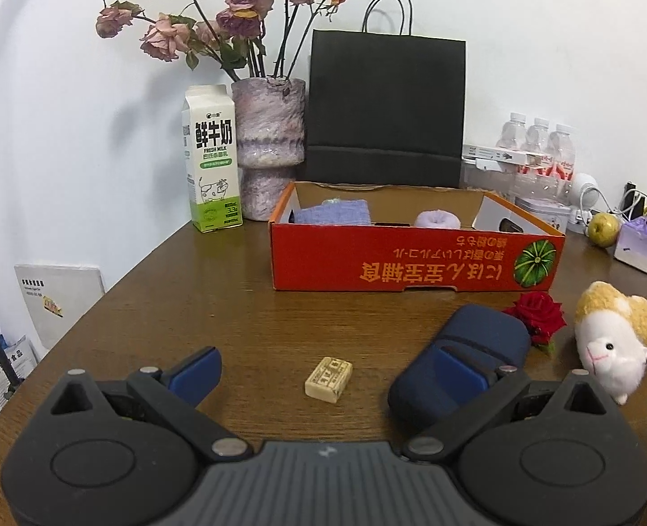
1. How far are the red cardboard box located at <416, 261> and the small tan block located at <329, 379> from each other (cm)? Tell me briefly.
About 16.2 centimeters.
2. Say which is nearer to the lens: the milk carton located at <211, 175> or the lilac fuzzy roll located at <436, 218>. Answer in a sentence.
The lilac fuzzy roll is the nearer one.
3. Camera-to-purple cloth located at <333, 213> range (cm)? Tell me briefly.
Roughly 42.2 centimeters.
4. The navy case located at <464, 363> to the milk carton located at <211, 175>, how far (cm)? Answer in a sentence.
It comes to 46.4 centimeters.
